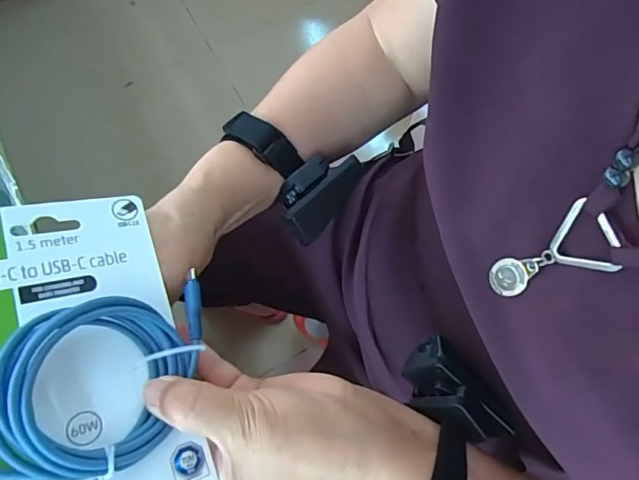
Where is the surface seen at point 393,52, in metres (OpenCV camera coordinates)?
(0.054, -0.136, 0.336)

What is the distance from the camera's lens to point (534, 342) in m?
0.217

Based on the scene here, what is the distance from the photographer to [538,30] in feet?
0.614

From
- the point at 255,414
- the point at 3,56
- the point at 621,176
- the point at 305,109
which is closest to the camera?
the point at 621,176

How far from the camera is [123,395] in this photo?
223 mm

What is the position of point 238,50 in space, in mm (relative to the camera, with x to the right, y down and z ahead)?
(-243, -568, 1389)

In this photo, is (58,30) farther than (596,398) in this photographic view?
Yes

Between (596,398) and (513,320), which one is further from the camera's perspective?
(513,320)

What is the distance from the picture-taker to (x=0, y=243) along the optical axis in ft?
0.748

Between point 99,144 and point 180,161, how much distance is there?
0.280m

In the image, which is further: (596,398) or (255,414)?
(255,414)

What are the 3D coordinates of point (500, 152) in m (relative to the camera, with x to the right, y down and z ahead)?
(0.083, -0.040, 0.212)

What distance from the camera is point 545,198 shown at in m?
0.203

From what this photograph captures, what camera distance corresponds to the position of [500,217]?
8.84 inches

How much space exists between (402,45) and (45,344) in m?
0.284

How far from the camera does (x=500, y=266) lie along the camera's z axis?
0.760 ft

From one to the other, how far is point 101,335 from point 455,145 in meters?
0.198

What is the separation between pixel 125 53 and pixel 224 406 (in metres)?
1.487

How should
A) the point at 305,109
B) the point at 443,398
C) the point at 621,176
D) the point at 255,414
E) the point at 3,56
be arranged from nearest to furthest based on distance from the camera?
1. the point at 621,176
2. the point at 255,414
3. the point at 443,398
4. the point at 305,109
5. the point at 3,56

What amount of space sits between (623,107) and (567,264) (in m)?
0.067

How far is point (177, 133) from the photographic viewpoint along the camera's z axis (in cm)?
165.9

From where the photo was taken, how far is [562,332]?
0.668 feet
